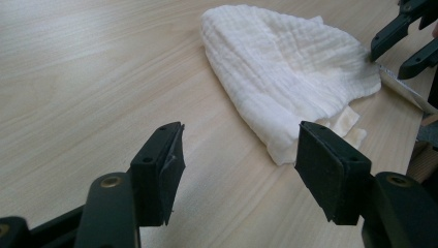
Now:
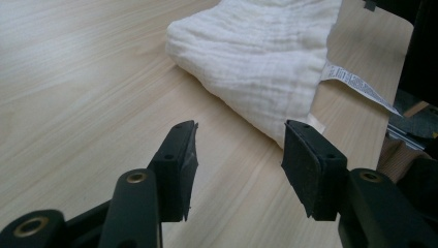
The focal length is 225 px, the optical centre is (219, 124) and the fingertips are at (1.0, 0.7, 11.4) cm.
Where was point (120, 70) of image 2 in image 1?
[153, 46]
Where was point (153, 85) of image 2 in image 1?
[180, 66]
